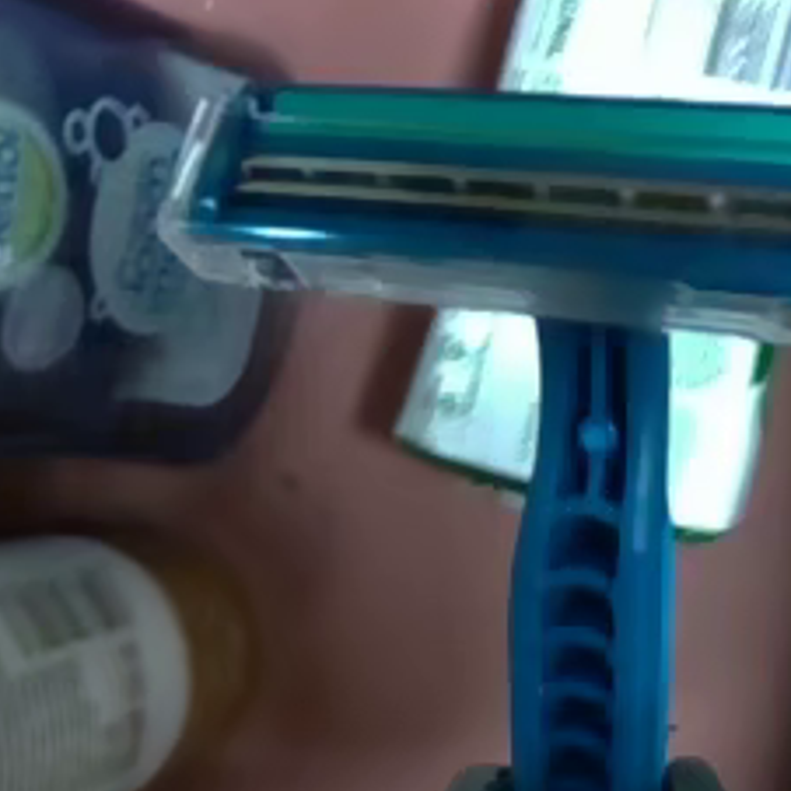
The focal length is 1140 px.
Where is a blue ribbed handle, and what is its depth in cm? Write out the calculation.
Position in the image: (593, 568)
Edge pixels: (512, 684), (666, 684)
Apparent span = 666 - 512 = 154 px
Physical span ≈ 1.1 cm
Depth = focal length × physical span / apparent span = 1140 × 1.1 / 154 = 8.1 cm
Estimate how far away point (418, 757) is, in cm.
21.6
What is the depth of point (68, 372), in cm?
16.4
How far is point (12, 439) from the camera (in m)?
0.166
